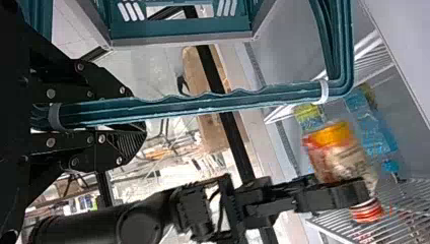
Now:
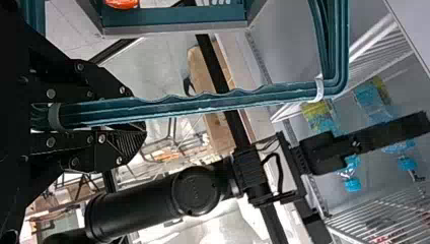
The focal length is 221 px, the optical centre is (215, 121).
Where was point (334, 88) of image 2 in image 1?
moved
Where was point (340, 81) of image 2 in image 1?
moved
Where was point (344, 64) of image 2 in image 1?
moved
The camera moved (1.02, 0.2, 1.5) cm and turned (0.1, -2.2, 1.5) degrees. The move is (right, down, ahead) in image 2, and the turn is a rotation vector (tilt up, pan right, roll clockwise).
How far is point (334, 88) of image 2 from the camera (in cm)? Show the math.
Same point in image 1: it moved, so can't triangulate
Estimated depth ≈ 20.1 cm
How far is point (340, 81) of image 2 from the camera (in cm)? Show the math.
Same point in image 1: it moved, so can't triangulate
Estimated depth ≈ 20.1 cm
